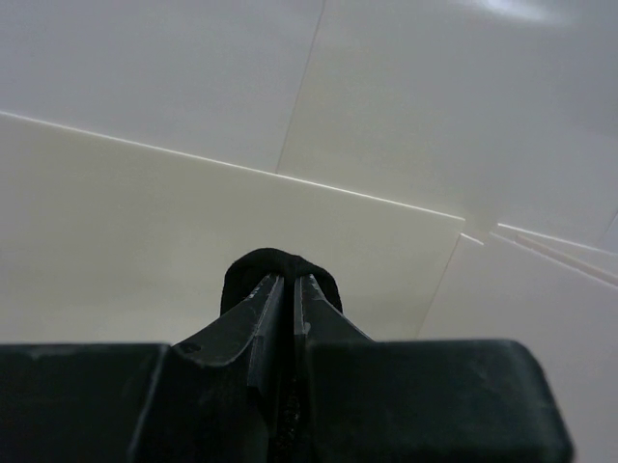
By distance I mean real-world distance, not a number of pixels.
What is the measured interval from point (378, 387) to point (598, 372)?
87.9 centimetres

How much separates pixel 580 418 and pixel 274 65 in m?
0.863

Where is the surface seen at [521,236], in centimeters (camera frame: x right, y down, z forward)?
(62.7, 0.0, 106.5)

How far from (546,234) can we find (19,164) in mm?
1310

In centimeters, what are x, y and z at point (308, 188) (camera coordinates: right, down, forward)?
(1.4, -10.0, 78.1)

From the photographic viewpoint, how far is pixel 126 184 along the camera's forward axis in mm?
651

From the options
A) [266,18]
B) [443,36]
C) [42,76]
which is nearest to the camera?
[42,76]

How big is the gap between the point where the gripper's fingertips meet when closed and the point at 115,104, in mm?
590

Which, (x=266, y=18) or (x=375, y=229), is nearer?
(x=266, y=18)

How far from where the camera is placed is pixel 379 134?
797 millimetres

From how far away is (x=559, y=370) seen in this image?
74.0 centimetres

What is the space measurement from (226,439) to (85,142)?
67.1 centimetres

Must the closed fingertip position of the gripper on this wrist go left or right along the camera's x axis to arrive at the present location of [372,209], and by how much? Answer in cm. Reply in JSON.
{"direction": "right", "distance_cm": 16.5}

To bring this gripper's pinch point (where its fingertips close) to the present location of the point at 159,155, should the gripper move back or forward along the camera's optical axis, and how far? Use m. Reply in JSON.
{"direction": "forward", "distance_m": 0.504}

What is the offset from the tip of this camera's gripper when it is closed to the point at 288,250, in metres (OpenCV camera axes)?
(-0.025, 0.013, 0.670)

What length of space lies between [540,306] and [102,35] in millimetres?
951

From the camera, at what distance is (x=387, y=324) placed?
102.2 centimetres

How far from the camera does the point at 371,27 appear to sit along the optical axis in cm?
70.2

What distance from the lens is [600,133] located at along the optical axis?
1.045 metres

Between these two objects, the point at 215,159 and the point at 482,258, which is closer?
the point at 215,159

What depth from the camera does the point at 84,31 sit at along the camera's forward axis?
1.820ft

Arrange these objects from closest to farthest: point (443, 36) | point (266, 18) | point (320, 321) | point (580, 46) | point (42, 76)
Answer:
point (320, 321)
point (42, 76)
point (266, 18)
point (443, 36)
point (580, 46)

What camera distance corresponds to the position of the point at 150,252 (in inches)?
27.97

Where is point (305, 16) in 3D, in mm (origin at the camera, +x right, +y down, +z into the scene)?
(7, -386, 655)

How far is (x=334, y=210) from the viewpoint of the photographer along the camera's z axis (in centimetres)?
82.5

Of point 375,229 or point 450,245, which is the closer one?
point 375,229

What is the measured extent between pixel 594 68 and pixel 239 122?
35.94 inches
